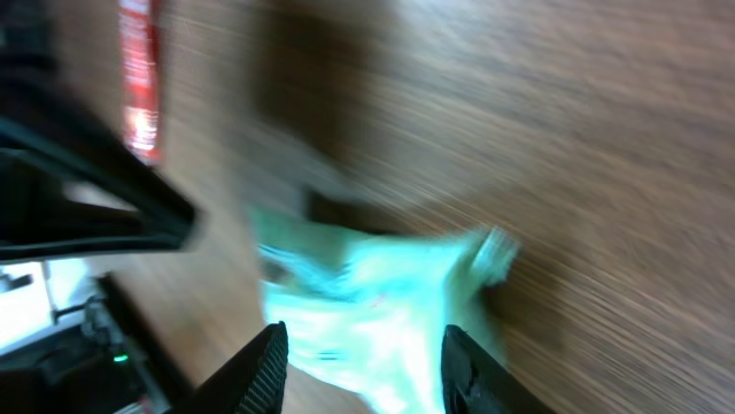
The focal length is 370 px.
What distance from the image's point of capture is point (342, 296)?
0.155 m

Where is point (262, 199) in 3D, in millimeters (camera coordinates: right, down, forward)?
(-58, -3, 211)

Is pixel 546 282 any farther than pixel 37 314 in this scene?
No

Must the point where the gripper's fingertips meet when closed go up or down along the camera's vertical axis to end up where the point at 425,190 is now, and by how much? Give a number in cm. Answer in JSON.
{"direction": "up", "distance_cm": 4.1}

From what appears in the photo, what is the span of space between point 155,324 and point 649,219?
1.468ft

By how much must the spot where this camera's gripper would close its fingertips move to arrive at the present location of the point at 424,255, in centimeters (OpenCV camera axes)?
(2.2, -1.6, 4.3)

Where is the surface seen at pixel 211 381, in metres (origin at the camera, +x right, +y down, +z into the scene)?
(-0.026, 0.030, 0.064)

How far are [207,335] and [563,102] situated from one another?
31.3 cm

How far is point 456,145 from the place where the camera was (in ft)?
0.418

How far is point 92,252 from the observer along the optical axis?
143 mm

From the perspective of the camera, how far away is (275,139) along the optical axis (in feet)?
0.625

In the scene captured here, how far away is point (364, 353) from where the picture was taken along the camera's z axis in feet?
0.501

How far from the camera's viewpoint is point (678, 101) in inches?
3.47

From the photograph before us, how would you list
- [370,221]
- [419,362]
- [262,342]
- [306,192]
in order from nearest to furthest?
1. [262,342]
2. [419,362]
3. [370,221]
4. [306,192]

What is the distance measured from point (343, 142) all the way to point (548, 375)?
11.6cm

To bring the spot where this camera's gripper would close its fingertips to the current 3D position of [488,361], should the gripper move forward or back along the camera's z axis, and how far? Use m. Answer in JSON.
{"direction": "back", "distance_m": 0.023}

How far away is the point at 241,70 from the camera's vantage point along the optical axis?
0.196m

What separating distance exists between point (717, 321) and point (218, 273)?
263 millimetres

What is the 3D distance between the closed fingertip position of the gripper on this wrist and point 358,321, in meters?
0.058

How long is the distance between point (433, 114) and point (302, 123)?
70mm

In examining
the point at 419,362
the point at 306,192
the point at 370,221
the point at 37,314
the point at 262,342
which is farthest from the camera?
the point at 37,314

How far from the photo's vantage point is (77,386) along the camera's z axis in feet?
1.156

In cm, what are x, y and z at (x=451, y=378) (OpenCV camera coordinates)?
(2.0, 3.9, 8.3)

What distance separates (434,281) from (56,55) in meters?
0.490

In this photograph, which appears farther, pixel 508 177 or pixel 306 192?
pixel 306 192

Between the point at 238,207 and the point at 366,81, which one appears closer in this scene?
the point at 366,81

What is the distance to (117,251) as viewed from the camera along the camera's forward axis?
0.145 m
